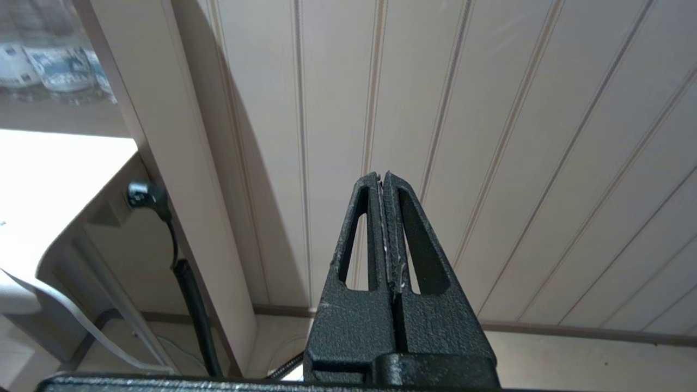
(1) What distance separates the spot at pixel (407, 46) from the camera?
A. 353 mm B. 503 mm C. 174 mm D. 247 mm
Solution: B.
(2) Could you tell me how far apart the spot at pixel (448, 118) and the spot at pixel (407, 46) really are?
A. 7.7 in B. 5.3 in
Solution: B.
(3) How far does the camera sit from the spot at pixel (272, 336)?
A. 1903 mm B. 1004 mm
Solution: B.
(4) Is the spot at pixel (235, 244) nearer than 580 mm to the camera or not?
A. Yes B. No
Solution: B.
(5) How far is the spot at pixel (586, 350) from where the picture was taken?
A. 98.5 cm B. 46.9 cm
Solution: A.
